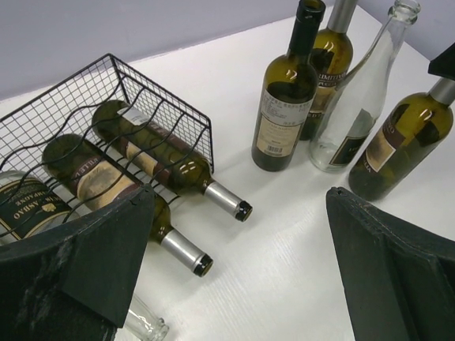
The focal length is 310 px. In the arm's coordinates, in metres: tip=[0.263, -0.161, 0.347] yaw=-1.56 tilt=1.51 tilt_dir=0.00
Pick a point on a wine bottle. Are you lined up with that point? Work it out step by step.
Wine bottle: at (172, 163)
Going straight down, the gripper lands at: (223, 314)
Offset right in the image ≈ -0.086 m
Offset up in the image ≈ 0.185 m
Image right, in the arm's axes = (cos(yaw), sin(yaw)) = (cos(-1.56), sin(-1.56)) = (0.011, -1.000)
Image up, in the arm's axes = (-sin(yaw), cos(yaw)) = (1.000, 0.011)
Move = offset right × image right + offset up × image up = -0.086 × (0.011, -1.000) + 0.185 × (1.000, 0.011) = (0.184, 0.088) m
Target = tip + move = (0.263, -0.161) + (0.184, 0.088) = (0.447, -0.073) m
Distance to move = √(0.184² + 0.088²) = 0.204 m
Lined up (within 0.02 m)? 0.204 ≥ 0.02, so no
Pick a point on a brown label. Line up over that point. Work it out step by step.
Brown label: at (30, 207)
Going straight down, the gripper lands at: (223, 314)
Offset right in the image ≈ -0.247 m
Offset up in the image ≈ 0.101 m
Image right, in the arm's axes = (cos(yaw), sin(yaw)) = (cos(-1.56), sin(-1.56)) = (0.011, -1.000)
Image up, in the arm's axes = (-sin(yaw), cos(yaw)) = (1.000, 0.011)
Move = offset right × image right + offset up × image up = -0.247 × (0.011, -1.000) + 0.101 × (1.000, 0.011) = (0.098, 0.248) m
Target = tip + move = (0.263, -0.161) + (0.098, 0.248) = (0.361, 0.087) m
Distance to move = √(0.098² + 0.248²) = 0.267 m
Already lined up (within 0.02 m)? 0.267 ≥ 0.02, so no
